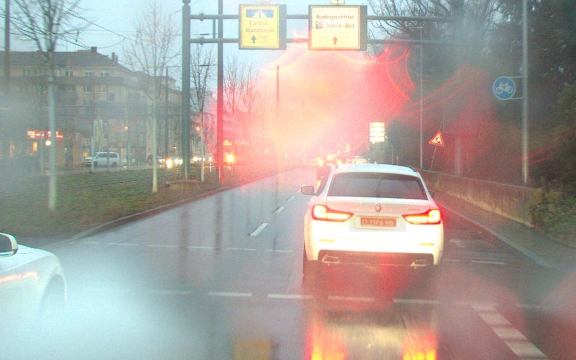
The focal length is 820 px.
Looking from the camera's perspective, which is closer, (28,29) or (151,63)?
(28,29)

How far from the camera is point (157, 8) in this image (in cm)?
2816

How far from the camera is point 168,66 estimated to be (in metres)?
27.8

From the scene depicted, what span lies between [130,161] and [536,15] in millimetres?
49663

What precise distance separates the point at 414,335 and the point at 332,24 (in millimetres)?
24156

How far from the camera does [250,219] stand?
969 centimetres

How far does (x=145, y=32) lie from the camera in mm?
28109

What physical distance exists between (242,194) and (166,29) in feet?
22.6

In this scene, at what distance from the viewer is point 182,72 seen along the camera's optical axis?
32.6 metres

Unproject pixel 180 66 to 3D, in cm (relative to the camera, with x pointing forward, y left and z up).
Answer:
(3270, 425, 430)

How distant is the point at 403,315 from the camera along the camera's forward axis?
375 inches

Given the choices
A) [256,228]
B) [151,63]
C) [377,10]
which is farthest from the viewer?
[377,10]

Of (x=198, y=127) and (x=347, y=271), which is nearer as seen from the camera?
(x=347, y=271)

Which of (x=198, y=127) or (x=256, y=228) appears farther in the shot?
(x=198, y=127)

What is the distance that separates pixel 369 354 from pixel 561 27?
14.6 meters

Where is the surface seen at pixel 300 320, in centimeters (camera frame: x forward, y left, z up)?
(960, -14, -156)

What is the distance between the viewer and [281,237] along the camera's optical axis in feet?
31.7

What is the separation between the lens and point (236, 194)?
32893 millimetres

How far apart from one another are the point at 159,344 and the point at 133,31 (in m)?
26.3

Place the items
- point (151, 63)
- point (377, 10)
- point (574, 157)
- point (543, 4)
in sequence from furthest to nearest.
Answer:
point (377, 10) → point (151, 63) → point (543, 4) → point (574, 157)

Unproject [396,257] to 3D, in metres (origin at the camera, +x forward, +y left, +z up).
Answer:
(9.61, -1.28, -0.87)

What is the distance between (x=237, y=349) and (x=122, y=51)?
12.2 m

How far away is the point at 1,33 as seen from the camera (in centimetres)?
1824
